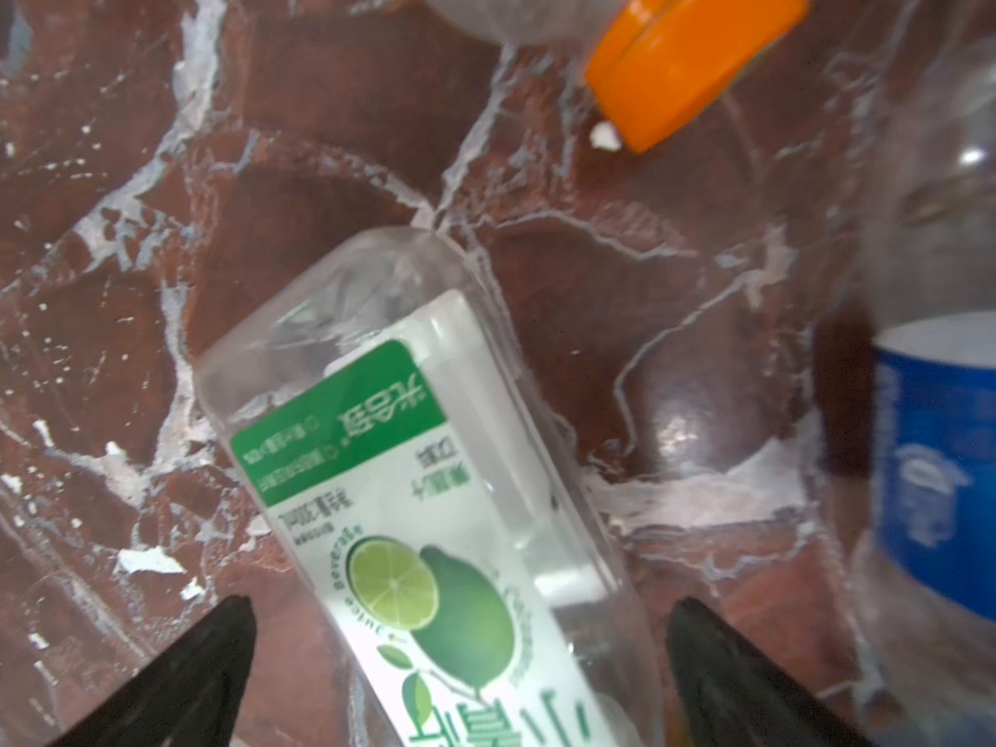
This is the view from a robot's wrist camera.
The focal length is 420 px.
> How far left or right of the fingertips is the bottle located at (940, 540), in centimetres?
8.8 cm to the right.
